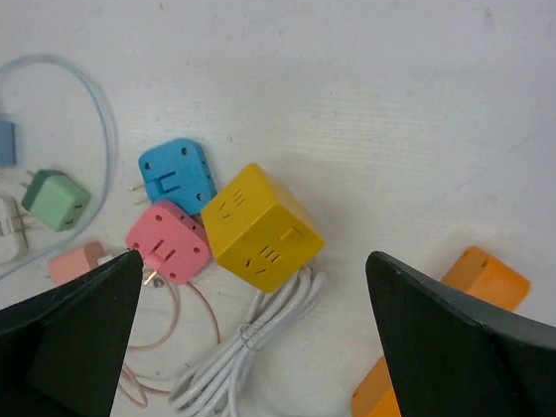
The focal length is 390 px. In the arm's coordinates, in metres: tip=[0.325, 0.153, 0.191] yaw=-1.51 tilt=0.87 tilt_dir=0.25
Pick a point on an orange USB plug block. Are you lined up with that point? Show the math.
Orange USB plug block: at (478, 273)
Spot straight below the gripper: (291, 238)
Error right in the picture ≈ 0.120 m
Error up in the picture ≈ -0.024 m
Picture right, in the arm's axes = (cos(yaw), sin(yaw)) = (cos(-1.51), sin(-1.51)) = (0.061, -0.998)
Picture up, in the arm's axes = (-sin(yaw), cos(yaw)) = (0.998, 0.061)
Move = error right × picture right + error up × picture up = 0.120 × (0.061, -0.998) + (-0.024) × (0.998, 0.061) = (-0.017, -0.121) m
New position = tip + move = (0.325, 0.153) + (-0.017, -0.121) = (0.308, 0.032) m
Distance to move = √((-0.017)² + (-0.121)²) = 0.122 m
Lined up (within 0.02 m)? 0.122 ≥ 0.02, so no
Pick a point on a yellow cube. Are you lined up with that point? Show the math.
Yellow cube: at (263, 237)
Spot straight below the gripper: (291, 238)
Error right in the picture ≈ -0.017 m
Error up in the picture ≈ 0.001 m
Picture right, in the arm's axes = (cos(yaw), sin(yaw)) = (cos(-1.51), sin(-1.51)) = (0.061, -0.998)
Picture up, in the arm's axes = (-sin(yaw), cos(yaw)) = (0.998, 0.061)
Move = error right × picture right + error up × picture up = -0.017 × (0.061, -0.998) + 0.001 × (0.998, 0.061) = (0.000, 0.017) m
New position = tip + move = (0.325, 0.153) + (0.000, 0.017) = (0.325, 0.170) m
Distance to move = √(0.000² + 0.017²) = 0.017 m
Lined up (within 0.02 m)? 0.017 < 0.02, so yes
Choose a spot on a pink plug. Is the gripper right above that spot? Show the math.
Pink plug: at (171, 242)
Spot straight below the gripper: (291, 238)
Error right in the picture ≈ -0.104 m
Error up in the picture ≈ -0.009 m
Picture right, in the arm's axes = (cos(yaw), sin(yaw)) = (cos(-1.51), sin(-1.51)) = (0.061, -0.998)
Picture up, in the arm's axes = (-sin(yaw), cos(yaw)) = (0.998, 0.061)
Move = error right × picture right + error up × picture up = -0.104 × (0.061, -0.998) + (-0.009) × (0.998, 0.061) = (-0.015, 0.103) m
New position = tip + move = (0.325, 0.153) + (-0.015, 0.103) = (0.310, 0.256) m
Distance to move = √((-0.015)² + 0.103²) = 0.104 m
Lined up (within 0.02 m)? 0.104 ≥ 0.02, so no
